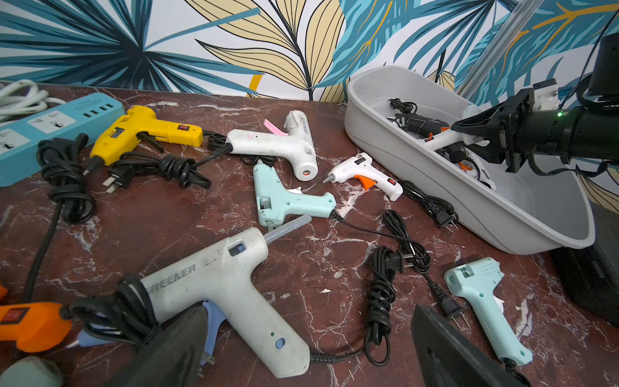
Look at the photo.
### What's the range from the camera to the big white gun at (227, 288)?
8.4 inches.

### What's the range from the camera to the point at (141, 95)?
15.5 inches.

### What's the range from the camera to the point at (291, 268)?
10.8 inches.

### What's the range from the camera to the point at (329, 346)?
9.2 inches.

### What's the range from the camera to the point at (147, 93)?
15.8 inches.

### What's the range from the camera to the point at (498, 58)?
25.1 inches.

